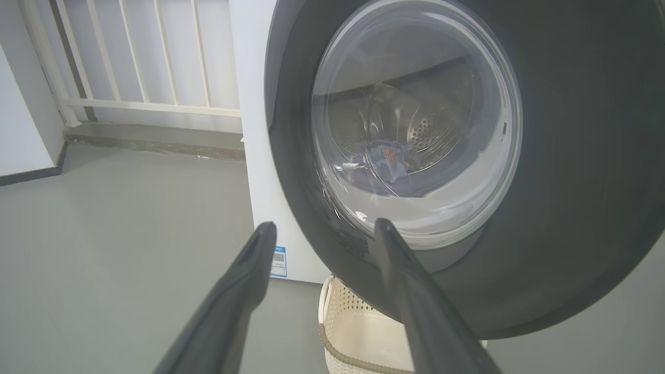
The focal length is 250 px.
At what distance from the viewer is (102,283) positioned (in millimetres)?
651

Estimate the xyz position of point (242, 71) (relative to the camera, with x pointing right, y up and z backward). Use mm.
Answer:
(-163, 228, -438)

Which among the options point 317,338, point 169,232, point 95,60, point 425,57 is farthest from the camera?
point 95,60

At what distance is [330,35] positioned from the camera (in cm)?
39.0

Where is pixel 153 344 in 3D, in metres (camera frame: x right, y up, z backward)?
(-0.394, -0.311, -0.528)

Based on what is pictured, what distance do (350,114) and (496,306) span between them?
14.68 inches

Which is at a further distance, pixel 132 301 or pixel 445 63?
pixel 132 301

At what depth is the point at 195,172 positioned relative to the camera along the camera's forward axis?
1227 mm

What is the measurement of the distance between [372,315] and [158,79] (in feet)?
4.93

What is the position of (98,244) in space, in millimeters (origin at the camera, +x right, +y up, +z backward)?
(-747, -139, -767)

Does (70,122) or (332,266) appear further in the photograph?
(70,122)

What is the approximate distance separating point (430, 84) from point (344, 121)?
6.41 inches

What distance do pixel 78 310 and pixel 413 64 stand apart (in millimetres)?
913

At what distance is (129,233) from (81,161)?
2.761 feet

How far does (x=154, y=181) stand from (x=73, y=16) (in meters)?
0.92

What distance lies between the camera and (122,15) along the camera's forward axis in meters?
1.10

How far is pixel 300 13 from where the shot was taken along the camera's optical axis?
0.36 meters

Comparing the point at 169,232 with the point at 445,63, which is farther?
the point at 169,232

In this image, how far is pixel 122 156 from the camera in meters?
1.35

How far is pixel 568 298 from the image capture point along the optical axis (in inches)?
7.82

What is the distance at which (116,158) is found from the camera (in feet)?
4.34

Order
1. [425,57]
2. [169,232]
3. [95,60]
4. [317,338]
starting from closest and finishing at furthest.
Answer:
[425,57] < [317,338] < [169,232] < [95,60]

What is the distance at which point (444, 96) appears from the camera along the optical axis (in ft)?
1.44
